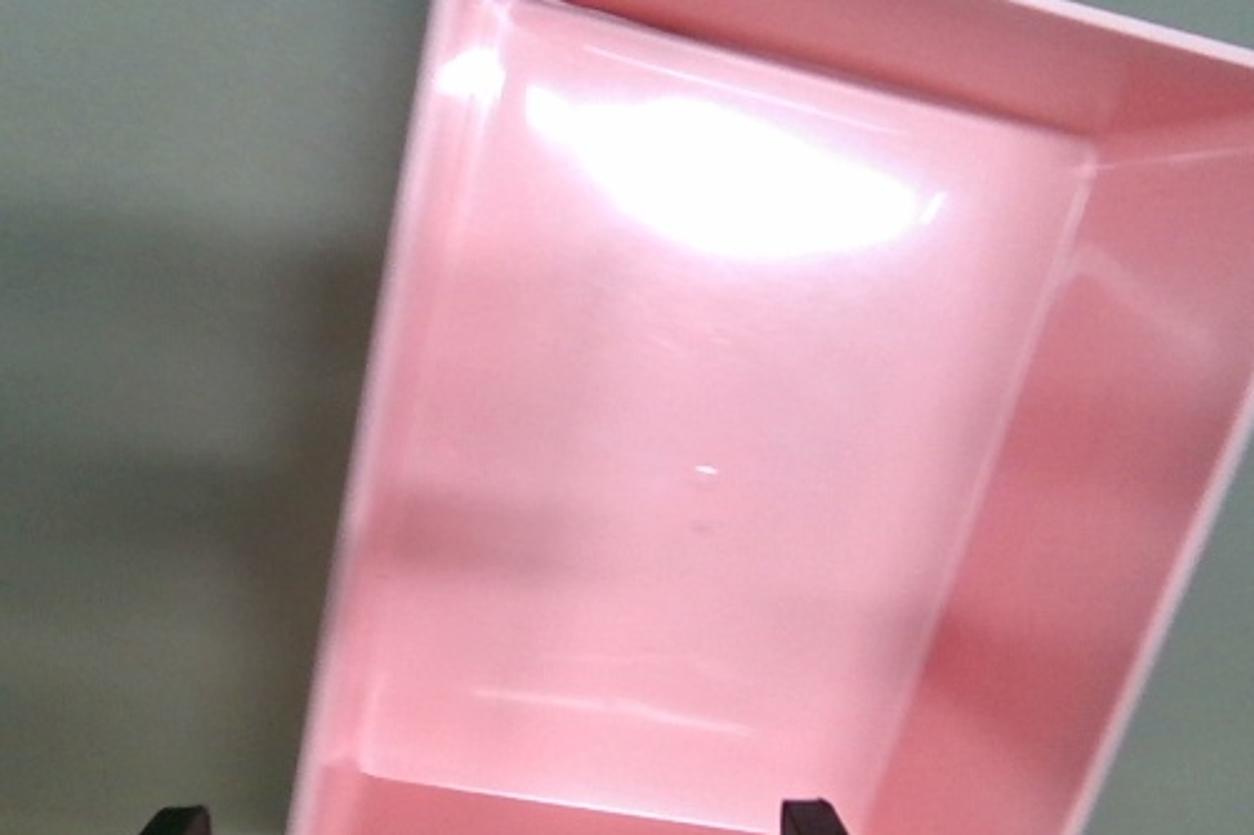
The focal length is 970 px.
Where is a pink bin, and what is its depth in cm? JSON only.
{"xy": [846, 287], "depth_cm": 34.8}
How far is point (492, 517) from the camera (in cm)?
36.4
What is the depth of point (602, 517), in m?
0.367
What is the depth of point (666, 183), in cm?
33.4
